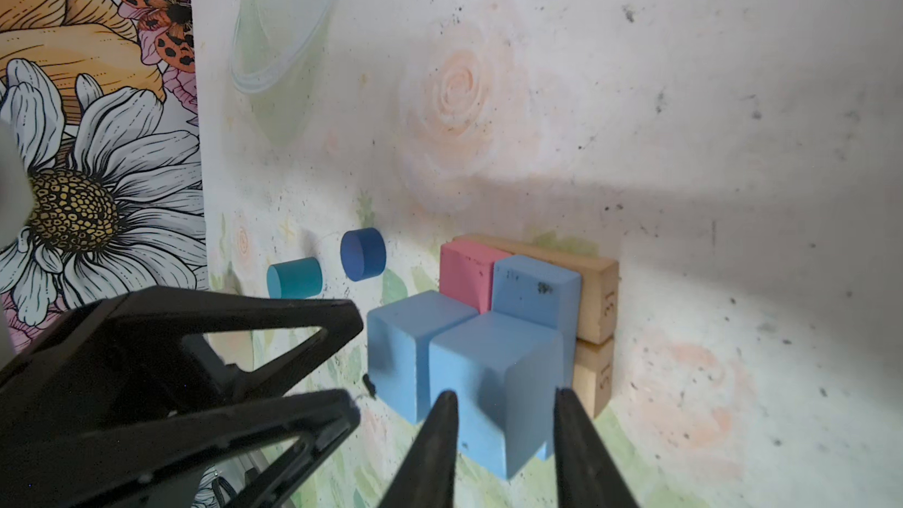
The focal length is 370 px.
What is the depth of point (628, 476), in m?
0.138
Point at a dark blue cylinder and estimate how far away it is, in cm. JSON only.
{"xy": [363, 254], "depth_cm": 22.3}
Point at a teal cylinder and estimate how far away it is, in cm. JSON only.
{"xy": [293, 278], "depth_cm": 28.1}
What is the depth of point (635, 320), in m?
0.132
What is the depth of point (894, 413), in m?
0.091
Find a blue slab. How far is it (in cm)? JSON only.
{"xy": [536, 288], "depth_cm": 12.3}
